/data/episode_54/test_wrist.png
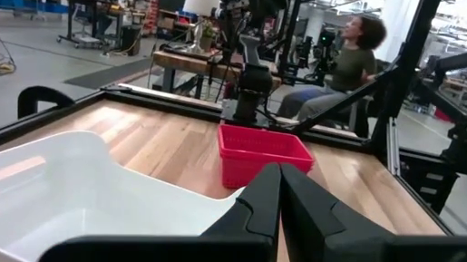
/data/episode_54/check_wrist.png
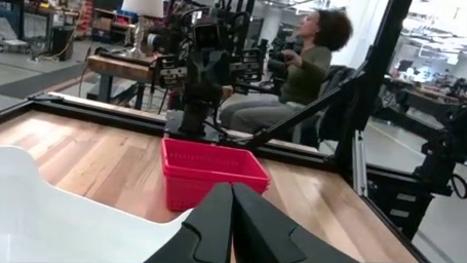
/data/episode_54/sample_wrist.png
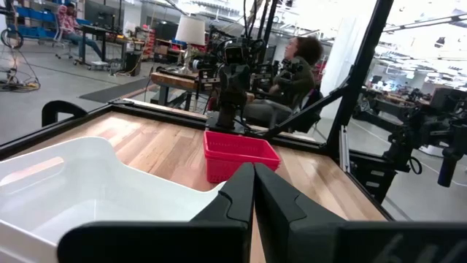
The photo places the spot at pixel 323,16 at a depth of 14 ft.
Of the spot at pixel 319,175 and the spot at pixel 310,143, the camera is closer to the spot at pixel 319,175.
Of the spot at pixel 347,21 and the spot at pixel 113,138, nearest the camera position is the spot at pixel 113,138.
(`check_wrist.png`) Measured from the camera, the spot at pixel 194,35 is 2 ft away.
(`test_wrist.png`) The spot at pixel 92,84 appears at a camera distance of 12 ft.
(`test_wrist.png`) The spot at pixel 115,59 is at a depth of 16 ft.
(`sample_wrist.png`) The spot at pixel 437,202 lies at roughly 9 ft from the camera.
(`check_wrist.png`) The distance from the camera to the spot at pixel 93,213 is 1 ft.
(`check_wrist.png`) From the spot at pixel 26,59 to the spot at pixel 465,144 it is 17 ft.
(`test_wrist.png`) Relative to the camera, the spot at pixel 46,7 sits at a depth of 18 ft.
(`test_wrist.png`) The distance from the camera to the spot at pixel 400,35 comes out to 13 ft.
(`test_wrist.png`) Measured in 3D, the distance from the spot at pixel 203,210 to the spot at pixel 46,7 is 22 ft.
